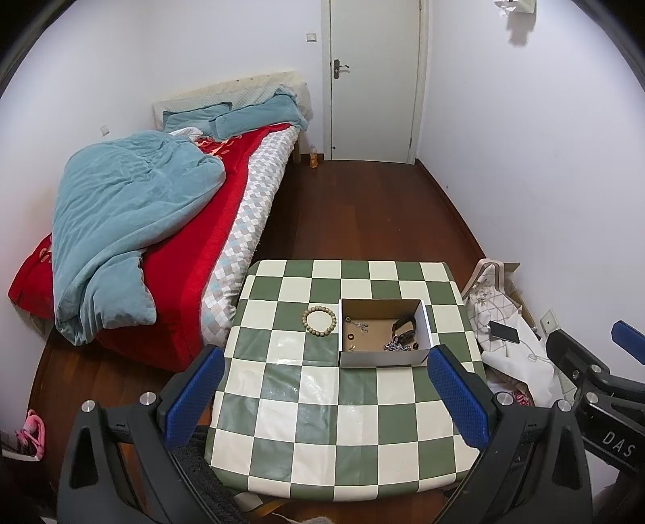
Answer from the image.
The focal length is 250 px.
Compared with the tabletop at (335, 423), is point (344, 279) closer to the camera?
No.
Which is the far one, point (256, 85) or the box at (383, 357)?
Point (256, 85).
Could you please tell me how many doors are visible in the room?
One door
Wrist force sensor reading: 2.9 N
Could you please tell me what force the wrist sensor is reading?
2.9 N
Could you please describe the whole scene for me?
This is a small bedroom with white walls, a dark wooden floor and a closed white door at the far end. An unmade bed with blue and red bedding is on the left, and a table with a green and white checked cover stands in front. Black gripper jaws with blue pads reach in from the bottom and the right.
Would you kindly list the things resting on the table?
There is a beaded bracelet and an open box holding some small items.
Seen from the camera, which is farther off, point (177, 231) or point (391, 102)?
Point (391, 102).
